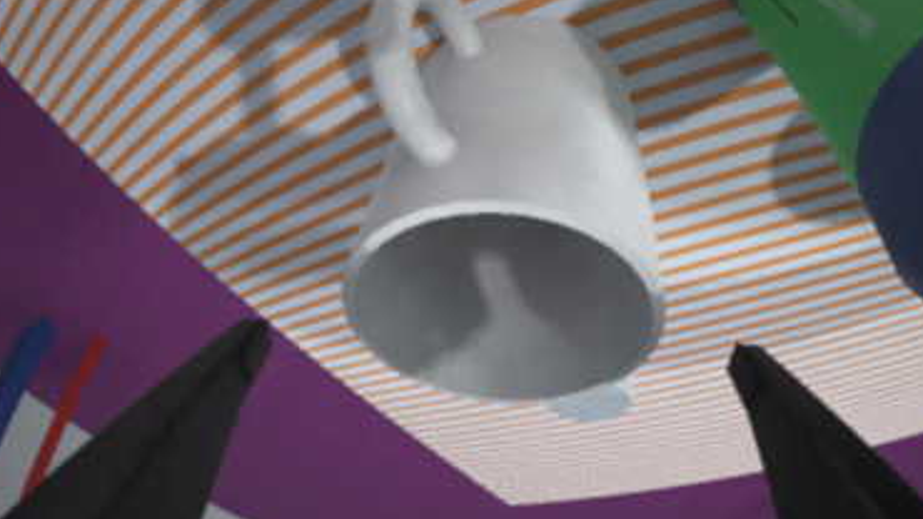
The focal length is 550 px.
1. How far must the arm move sideways so the gripper is aligned with the point at [445, 228], in mm? Reply in plain English.
Taken left-right from the claw, the point at [445, 228] is located 22 millimeters left.
2. Operator question: is the point at [909, 385] on the right of the gripper?
yep
3. Camera view: the point at [879, 313] left or right of the gripper? Reply in plain English.
The point at [879, 313] lies to the gripper's right.
4. Give the along-axis distance from the fingertip plane to the point at [879, 313]. Give it in mm. Reply in plain English.
Along the gripper's pointing direction, the point at [879, 313] lies ahead of the fingertips by 130 millimeters.
5. gap between jaw tips and the mug located at [515, 155], in mm? Reply in plain English.
Straight-line range from the fingertips to the mug located at [515, 155]: 42 millimeters.
6. How far ahead of the fingertips is the point at [909, 385], measured along the gripper's pointing direction, in mm? Reply in plain English.
Along the tool axis, the point at [909, 385] sits beyond the tool tip by 148 millimeters.
7. What distance along the pointing axis separates the jaws from the point at [445, 228], in mm? Reply in plain English.
Depth-wise, along the approach, the point at [445, 228] lies in front of the fingers by 89 millimeters.
